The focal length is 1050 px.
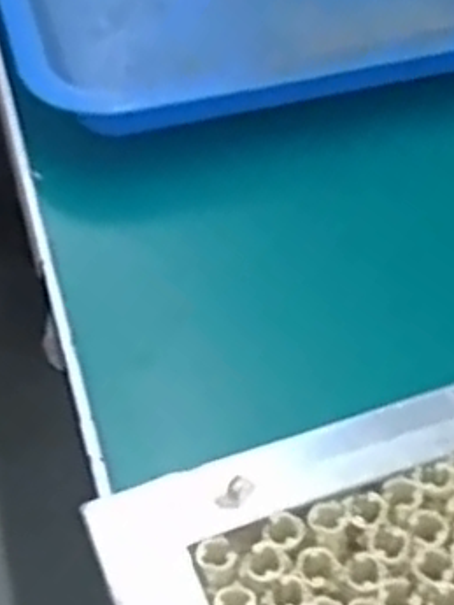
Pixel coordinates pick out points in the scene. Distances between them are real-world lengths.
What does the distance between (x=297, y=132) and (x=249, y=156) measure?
3.0cm

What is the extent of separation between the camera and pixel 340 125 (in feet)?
1.967

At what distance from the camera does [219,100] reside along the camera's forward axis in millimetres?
545

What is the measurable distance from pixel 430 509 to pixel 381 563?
0.028m

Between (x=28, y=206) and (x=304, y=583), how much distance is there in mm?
258

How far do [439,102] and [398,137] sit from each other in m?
0.029

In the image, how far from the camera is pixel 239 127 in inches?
23.37

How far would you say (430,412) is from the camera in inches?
15.68

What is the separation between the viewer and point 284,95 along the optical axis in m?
0.555

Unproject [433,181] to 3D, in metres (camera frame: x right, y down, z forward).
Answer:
(0.119, -0.070, 0.608)

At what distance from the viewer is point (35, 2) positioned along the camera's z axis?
23.49 inches

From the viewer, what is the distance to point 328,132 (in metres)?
0.600

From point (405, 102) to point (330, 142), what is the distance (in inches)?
1.87

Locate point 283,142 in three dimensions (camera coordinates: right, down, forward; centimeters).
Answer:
(3.2, -9.1, 60.1)

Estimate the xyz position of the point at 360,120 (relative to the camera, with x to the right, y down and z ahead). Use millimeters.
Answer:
(76, -103, 599)

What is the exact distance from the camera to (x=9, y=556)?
121.9 cm

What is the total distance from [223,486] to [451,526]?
82 millimetres

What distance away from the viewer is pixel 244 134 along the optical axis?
0.596 m
